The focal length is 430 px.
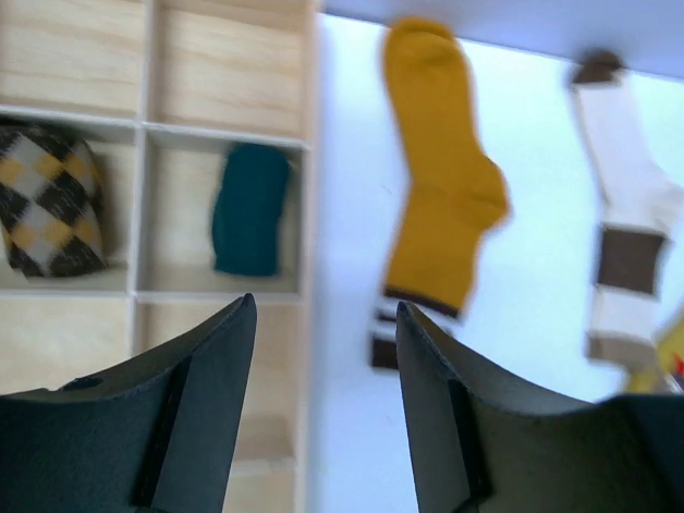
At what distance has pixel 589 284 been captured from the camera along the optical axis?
42.1cm

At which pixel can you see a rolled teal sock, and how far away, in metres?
(248, 207), 0.298 metres

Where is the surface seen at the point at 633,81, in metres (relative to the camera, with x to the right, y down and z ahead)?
(0.312, -0.188, 0.451)

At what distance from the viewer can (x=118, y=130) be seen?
0.278 m

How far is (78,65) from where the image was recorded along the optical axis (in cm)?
29.7

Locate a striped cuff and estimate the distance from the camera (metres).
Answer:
[416,317], 0.126 metres

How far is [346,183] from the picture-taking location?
356 mm

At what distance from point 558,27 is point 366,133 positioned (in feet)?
0.665

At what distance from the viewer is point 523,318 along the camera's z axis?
398 millimetres

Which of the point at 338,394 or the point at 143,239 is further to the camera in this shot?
the point at 338,394

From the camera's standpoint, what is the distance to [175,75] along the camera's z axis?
317mm

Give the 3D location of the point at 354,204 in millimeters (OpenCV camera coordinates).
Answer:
(11, -44, 357)

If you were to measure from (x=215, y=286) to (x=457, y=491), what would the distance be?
0.271m

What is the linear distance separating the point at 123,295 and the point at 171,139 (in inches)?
4.37

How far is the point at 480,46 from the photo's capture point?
40.1 cm

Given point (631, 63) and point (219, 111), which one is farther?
point (631, 63)

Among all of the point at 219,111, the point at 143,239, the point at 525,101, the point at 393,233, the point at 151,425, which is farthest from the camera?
the point at 525,101

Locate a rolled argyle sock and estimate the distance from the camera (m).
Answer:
(45,195), 0.241 m

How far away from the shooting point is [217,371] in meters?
0.105

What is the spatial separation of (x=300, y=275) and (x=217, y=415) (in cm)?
22.2
